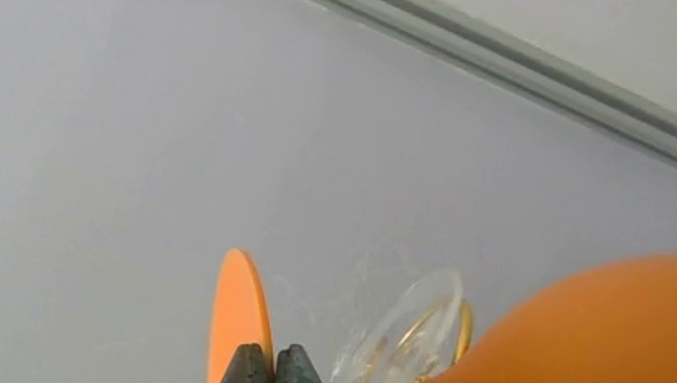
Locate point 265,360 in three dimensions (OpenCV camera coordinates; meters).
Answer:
(-0.013, 0.031, 0.129)

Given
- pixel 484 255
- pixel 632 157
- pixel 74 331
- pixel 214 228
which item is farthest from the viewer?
pixel 632 157

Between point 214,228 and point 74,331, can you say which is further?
point 214,228

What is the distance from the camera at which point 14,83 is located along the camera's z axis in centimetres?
55.9

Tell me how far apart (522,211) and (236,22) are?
0.283m

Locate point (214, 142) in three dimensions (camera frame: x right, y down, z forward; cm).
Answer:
(-9.9, -3.8, 58.2)

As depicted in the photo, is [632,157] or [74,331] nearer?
[74,331]

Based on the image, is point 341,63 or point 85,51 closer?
point 85,51

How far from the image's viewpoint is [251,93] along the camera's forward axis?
0.596 meters

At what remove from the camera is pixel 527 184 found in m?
0.630

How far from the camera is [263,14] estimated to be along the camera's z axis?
2.004 ft

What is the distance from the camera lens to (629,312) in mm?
180

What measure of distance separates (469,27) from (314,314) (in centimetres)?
26.3

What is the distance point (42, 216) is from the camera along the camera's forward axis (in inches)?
21.38

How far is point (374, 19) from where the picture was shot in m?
0.615

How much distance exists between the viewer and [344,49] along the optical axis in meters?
0.619

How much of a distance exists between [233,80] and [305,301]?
186mm

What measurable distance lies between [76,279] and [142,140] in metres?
0.119

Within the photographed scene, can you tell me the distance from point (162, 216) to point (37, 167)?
10.2 centimetres

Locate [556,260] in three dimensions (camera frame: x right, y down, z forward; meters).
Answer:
(0.181, 0.059, 0.622)

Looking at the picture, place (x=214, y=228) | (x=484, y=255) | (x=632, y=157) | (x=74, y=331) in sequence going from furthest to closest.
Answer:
(x=632, y=157)
(x=484, y=255)
(x=214, y=228)
(x=74, y=331)

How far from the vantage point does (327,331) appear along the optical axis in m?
0.570

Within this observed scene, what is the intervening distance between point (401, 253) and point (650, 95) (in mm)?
242
